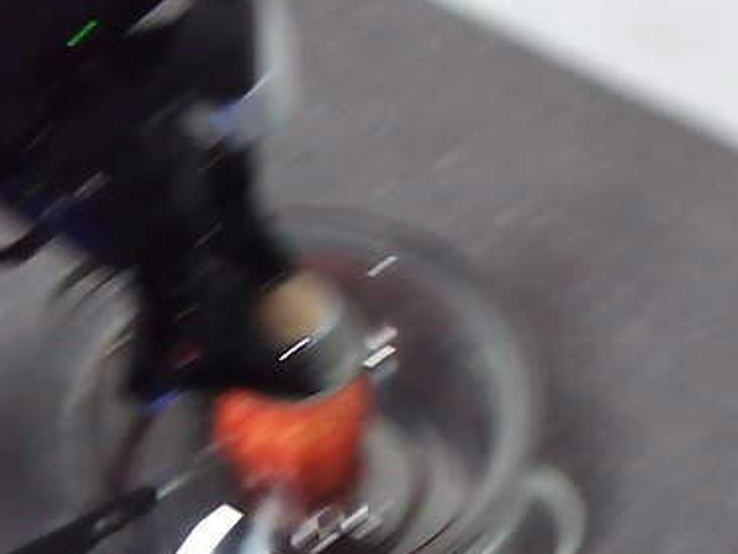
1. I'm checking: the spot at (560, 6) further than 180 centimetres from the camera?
No
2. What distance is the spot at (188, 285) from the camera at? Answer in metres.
0.353 metres
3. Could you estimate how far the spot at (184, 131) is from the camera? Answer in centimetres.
31.7 centimetres
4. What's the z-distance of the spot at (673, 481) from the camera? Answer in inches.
21.9 inches
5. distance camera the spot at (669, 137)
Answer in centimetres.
78.4 centimetres
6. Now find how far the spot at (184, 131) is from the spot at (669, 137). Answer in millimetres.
577 millimetres
